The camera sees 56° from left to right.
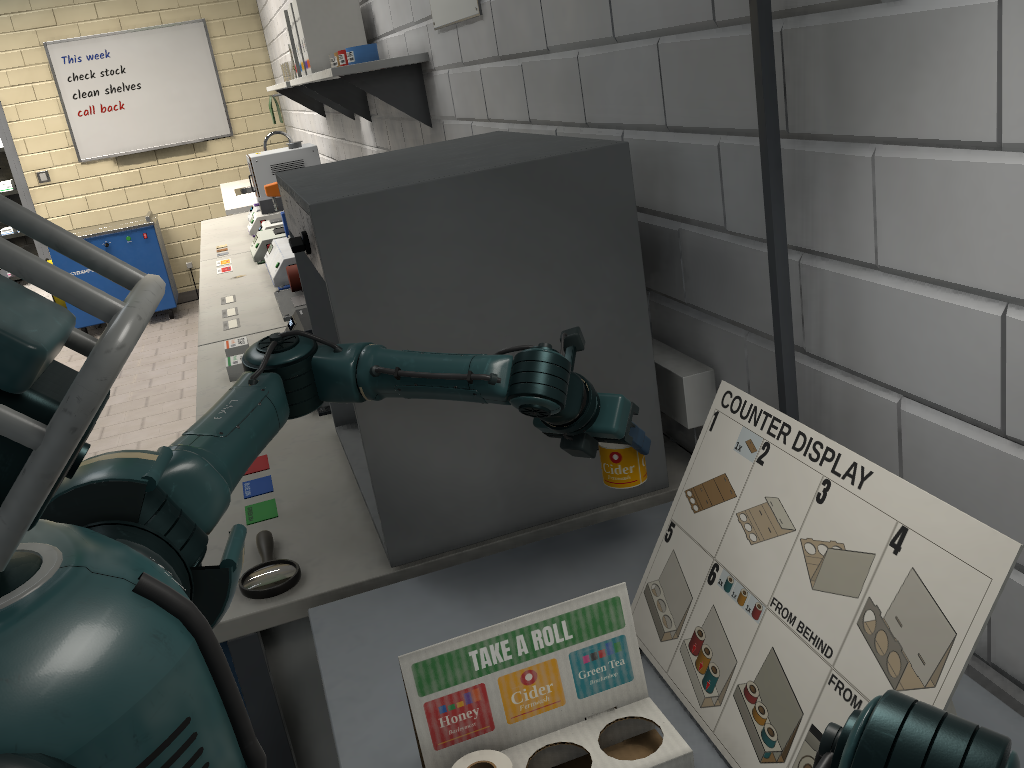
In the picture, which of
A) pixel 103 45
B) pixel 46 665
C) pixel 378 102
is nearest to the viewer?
pixel 46 665

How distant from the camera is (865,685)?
0.74 meters

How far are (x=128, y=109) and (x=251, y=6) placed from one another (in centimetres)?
126.1

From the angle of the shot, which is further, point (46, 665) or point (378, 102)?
point (378, 102)

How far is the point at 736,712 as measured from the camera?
34.27 inches

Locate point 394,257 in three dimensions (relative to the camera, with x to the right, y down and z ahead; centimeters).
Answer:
(-14.7, -15.8, 119.9)

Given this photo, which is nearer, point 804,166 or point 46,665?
point 46,665

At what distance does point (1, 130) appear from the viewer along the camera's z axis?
7.30m

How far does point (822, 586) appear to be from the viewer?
81.3 cm

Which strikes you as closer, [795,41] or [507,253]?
[795,41]

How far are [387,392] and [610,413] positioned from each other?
0.25 metres

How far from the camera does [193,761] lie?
59.7cm

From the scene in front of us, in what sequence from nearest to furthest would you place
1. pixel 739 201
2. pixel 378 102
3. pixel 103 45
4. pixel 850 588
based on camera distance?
pixel 850 588
pixel 739 201
pixel 378 102
pixel 103 45

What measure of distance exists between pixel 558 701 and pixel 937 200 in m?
0.57

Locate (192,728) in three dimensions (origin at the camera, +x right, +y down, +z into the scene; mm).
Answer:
(-200, 215, 600)

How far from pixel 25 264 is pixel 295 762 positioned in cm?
104.0

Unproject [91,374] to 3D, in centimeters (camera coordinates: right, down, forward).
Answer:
(-21.4, -0.5, 48.8)

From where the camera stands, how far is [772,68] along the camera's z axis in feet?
3.22

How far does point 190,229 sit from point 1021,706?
7.82 m

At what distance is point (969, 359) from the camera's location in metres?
0.86

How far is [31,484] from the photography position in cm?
49.0

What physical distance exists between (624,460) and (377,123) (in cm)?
268.7

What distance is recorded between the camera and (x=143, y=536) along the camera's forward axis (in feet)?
2.47
